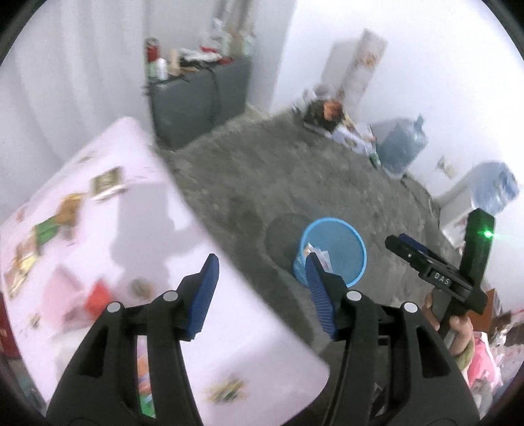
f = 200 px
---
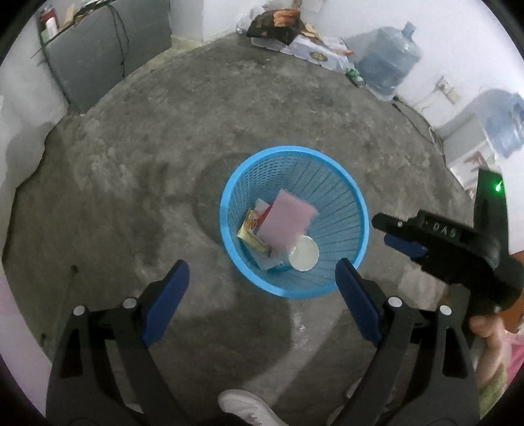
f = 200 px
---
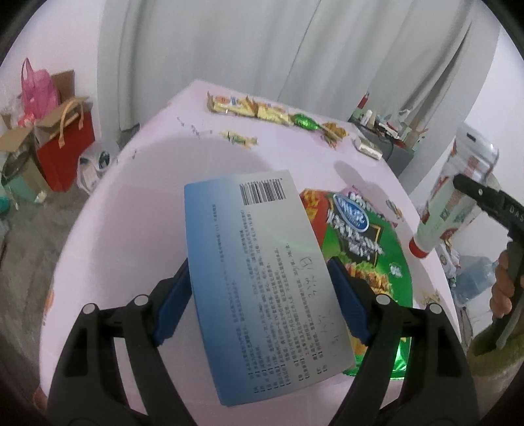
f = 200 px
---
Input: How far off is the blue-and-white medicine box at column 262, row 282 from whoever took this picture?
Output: 3.6 inches
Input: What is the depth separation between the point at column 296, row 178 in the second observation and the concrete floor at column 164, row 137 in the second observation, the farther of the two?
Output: 5.1 inches
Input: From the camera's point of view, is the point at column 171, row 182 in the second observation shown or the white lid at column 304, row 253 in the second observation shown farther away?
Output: The point at column 171, row 182 in the second observation shown
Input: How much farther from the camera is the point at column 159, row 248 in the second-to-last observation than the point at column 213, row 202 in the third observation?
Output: 13.7 inches
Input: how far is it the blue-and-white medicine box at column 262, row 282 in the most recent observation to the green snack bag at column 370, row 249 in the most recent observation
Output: 5.4 inches
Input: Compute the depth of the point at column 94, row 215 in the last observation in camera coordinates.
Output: 6.3 inches
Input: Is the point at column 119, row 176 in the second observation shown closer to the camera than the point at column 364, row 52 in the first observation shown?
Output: Yep
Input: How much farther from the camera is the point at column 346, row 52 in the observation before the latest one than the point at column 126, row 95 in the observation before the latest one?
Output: 6.5 inches
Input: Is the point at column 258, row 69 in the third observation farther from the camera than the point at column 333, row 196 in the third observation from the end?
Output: Nope
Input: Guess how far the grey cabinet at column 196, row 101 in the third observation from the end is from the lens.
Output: 34.0 inches
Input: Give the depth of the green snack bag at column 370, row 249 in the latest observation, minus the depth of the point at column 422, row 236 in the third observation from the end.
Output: -32.5 inches
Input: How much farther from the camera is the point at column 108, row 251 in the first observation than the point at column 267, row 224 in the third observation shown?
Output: 6.4 inches
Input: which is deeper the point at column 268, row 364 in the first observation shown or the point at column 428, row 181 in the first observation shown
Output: The point at column 428, row 181 in the first observation shown
